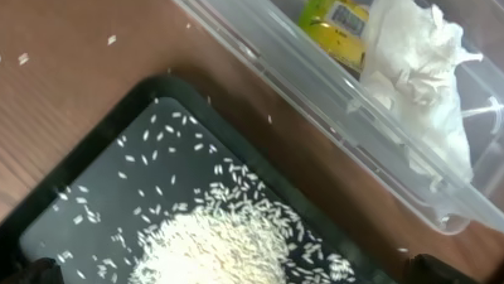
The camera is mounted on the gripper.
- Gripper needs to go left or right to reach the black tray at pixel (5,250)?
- left
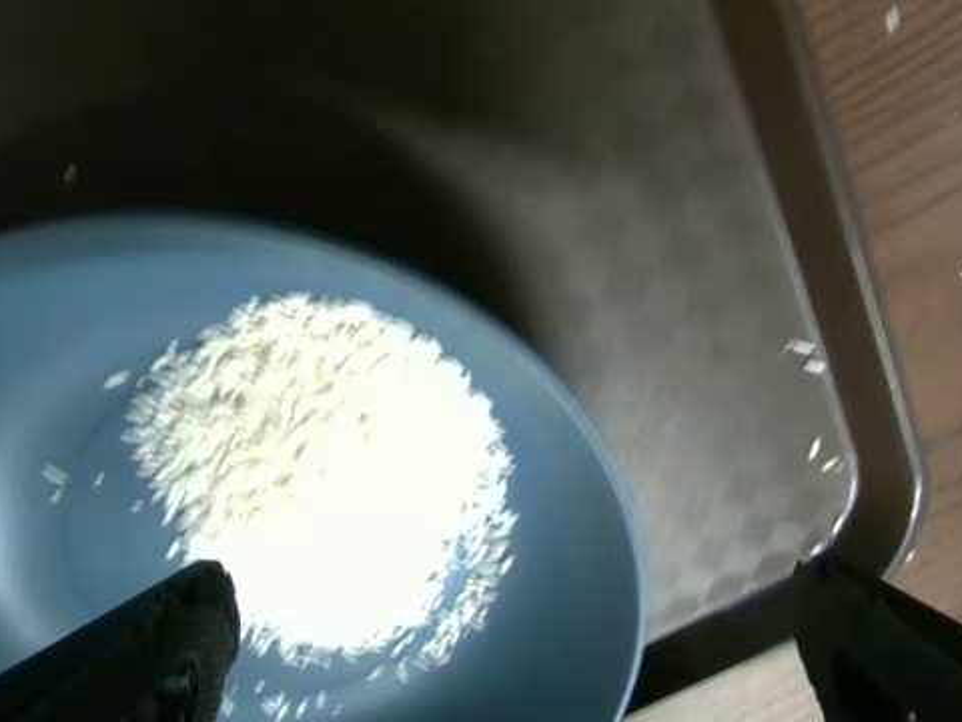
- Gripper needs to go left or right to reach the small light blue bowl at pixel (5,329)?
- left
